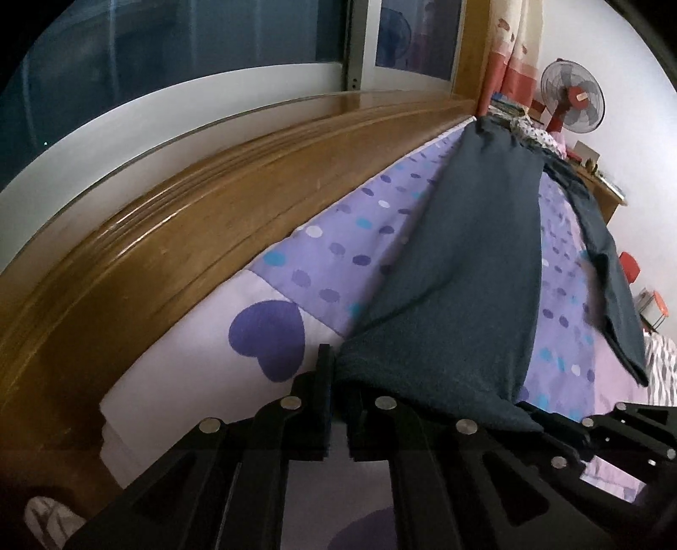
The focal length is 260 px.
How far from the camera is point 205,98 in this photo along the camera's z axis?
7.45 inches

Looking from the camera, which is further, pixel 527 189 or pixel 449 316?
pixel 527 189

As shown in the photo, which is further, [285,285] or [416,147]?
[416,147]

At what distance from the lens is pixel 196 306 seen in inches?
5.68

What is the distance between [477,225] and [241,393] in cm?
24.0

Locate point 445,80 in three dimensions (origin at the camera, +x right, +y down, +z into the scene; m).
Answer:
(0.379, -0.695, 0.612)

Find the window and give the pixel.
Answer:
(212,55)

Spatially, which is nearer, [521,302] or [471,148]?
[521,302]

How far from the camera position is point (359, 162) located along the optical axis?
235mm

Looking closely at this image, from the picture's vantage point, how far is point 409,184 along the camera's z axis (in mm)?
265

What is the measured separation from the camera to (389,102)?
0.281m

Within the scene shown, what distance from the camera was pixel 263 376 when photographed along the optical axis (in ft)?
0.409

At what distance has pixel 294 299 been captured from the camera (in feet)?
0.508

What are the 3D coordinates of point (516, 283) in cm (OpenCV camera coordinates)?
(14.9, -0.3, 17.3)

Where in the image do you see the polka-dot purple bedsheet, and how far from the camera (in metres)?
(339, 250), 0.187 metres

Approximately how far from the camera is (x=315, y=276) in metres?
0.168

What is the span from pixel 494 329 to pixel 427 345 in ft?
0.178

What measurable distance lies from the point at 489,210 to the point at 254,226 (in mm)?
242

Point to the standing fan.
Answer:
(571, 97)

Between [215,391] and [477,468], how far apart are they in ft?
0.390
